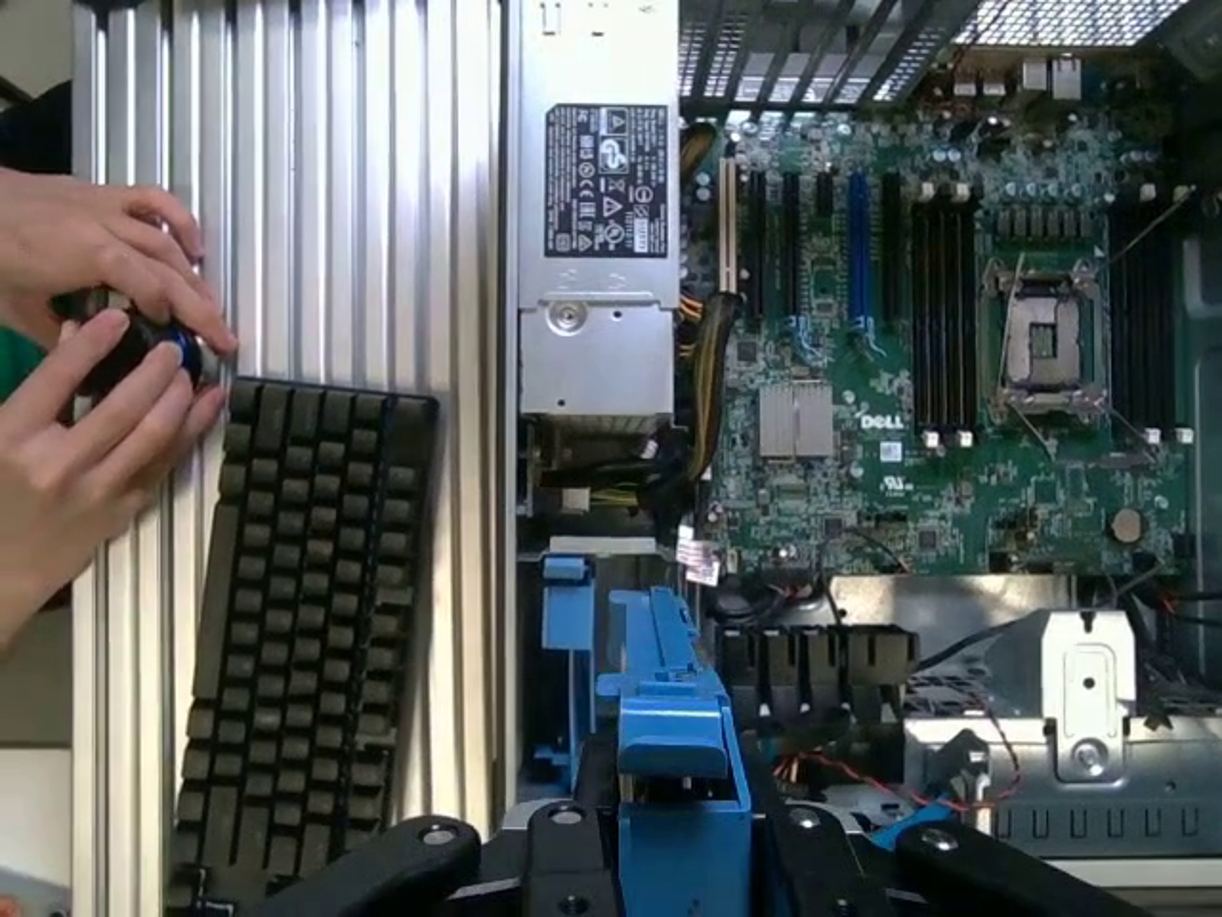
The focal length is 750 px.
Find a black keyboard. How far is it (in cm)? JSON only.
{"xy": [296, 633], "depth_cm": 44.5}
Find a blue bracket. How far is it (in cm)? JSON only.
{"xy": [673, 767], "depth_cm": 10.7}
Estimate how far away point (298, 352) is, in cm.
47.6
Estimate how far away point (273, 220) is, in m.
0.48
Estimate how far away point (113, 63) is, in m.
0.48
